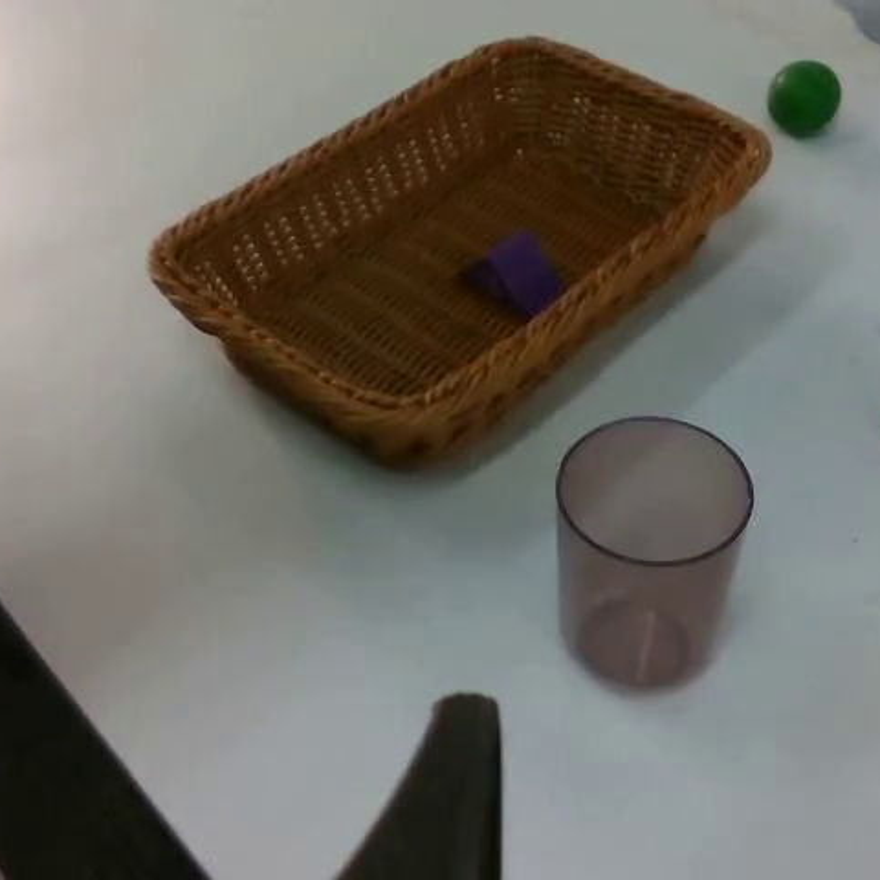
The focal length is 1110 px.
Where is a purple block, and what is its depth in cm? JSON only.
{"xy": [516, 274], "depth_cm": 57.6}
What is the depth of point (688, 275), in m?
0.618
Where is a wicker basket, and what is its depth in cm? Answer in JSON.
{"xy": [321, 270], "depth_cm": 61.6}
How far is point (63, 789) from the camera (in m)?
1.204
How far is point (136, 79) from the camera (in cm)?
77.1
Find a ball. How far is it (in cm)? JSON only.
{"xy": [805, 90], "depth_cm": 68.6}
